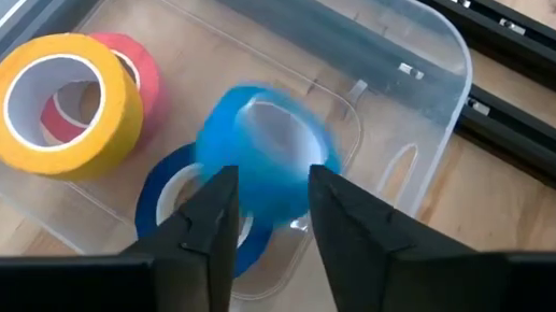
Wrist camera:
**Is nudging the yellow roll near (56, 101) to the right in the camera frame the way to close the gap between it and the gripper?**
yes

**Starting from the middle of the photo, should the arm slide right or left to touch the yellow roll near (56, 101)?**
left

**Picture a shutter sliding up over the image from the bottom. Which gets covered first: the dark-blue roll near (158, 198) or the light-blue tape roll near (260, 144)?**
the dark-blue roll

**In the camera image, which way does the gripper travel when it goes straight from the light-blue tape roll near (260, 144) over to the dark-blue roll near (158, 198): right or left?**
left

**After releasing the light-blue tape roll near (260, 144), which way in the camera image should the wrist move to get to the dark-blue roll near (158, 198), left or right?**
left

